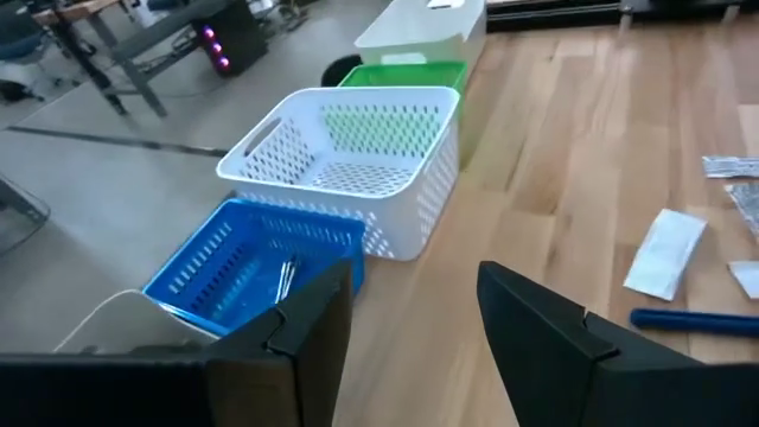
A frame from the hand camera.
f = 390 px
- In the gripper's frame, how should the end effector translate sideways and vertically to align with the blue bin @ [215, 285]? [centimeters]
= left by 16.1, then down by 12.0
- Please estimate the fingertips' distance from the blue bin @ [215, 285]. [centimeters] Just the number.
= 28.8
